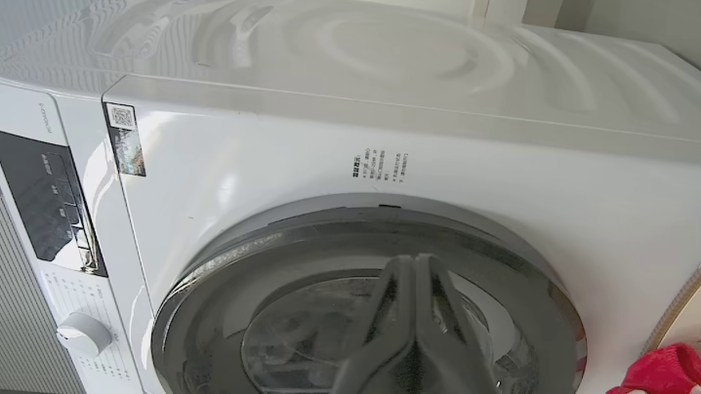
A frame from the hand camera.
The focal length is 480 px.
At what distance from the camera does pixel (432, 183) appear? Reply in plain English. 17.4 inches from the camera.
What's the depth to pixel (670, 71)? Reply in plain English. I'd say 26.3 inches.
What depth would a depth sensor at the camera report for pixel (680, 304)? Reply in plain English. Around 19.2 inches.
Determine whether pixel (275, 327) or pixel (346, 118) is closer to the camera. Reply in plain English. That would be pixel (346, 118).
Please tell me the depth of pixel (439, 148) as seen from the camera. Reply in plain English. 16.7 inches.
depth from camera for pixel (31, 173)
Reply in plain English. It's about 19.1 inches away.
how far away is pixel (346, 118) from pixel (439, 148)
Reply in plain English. My estimate is 3.4 inches.
